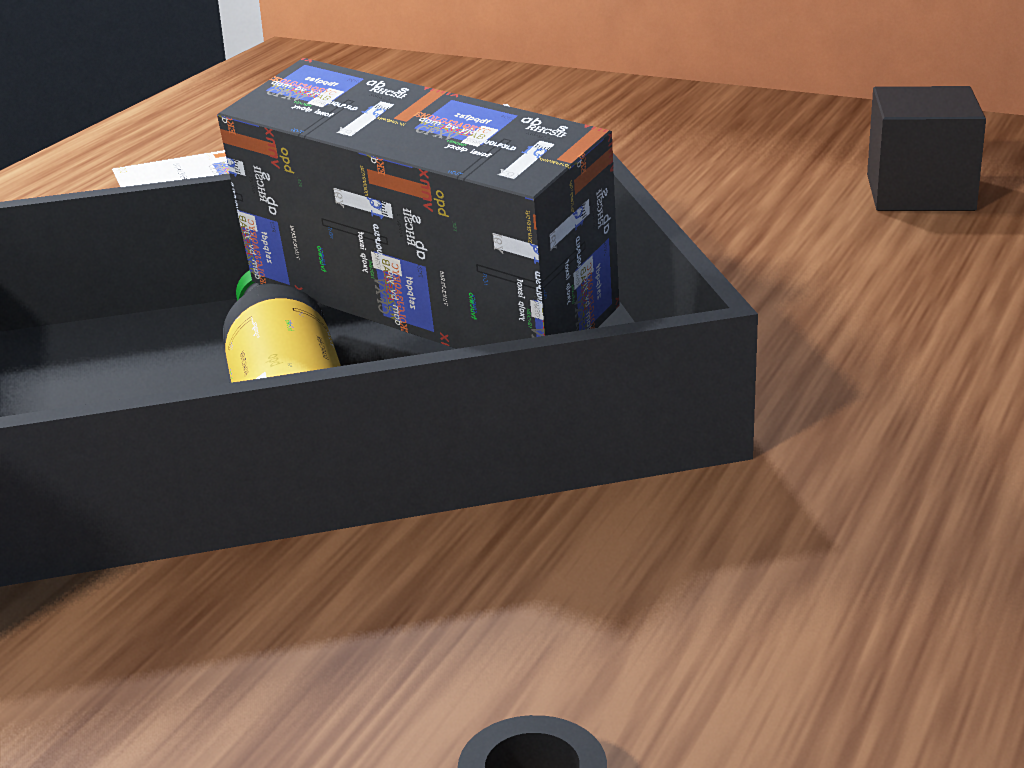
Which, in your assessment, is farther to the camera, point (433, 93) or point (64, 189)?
point (64, 189)

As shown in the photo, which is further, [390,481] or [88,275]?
[88,275]

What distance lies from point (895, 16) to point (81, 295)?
0.62 m

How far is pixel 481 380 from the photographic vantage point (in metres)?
0.68

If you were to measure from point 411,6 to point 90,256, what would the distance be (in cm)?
52.5

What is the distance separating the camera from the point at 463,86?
1.25 m

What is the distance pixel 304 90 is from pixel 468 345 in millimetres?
152

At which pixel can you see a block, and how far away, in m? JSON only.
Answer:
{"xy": [925, 148], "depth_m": 0.967}

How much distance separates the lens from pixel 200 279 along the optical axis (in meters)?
0.90

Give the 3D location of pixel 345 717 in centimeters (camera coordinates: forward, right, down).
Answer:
(58.8, -6.2, 12.4)

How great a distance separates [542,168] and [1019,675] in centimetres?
29.2

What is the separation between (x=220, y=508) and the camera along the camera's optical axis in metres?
0.68

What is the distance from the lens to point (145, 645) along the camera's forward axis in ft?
2.07

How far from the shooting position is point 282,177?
76.9 centimetres

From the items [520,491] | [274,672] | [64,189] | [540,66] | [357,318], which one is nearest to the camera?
[274,672]

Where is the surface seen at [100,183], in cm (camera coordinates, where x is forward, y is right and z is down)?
(109.0, -28.3, -13.8)

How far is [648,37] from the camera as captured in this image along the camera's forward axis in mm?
1235

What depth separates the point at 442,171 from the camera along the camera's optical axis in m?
0.71
